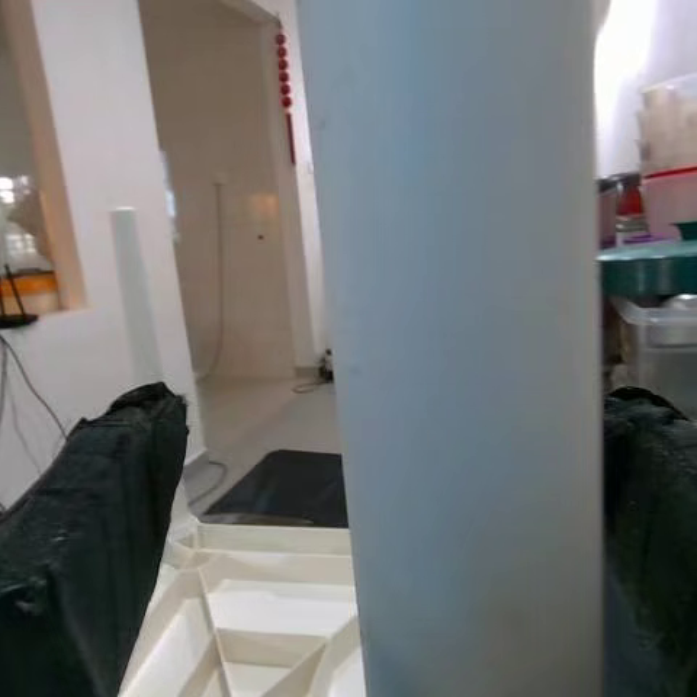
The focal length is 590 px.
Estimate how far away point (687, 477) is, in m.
0.070
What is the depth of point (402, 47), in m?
0.061
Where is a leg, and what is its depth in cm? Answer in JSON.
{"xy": [449, 362], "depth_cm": 6.7}
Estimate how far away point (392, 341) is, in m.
0.070
